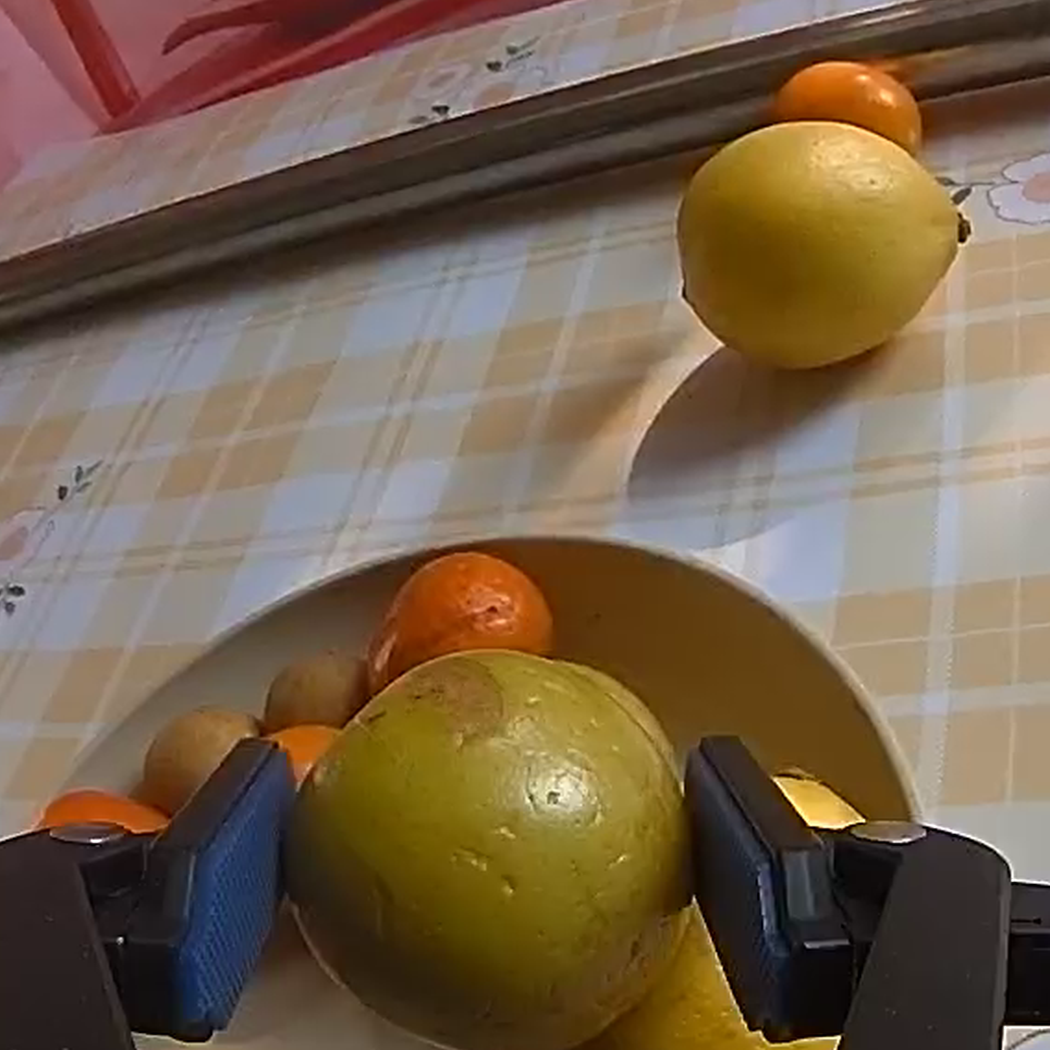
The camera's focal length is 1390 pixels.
> What gripper opening do I need for the lemon at (814, 235) (inches)? Roughly is fine. Format: JSON
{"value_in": 2}
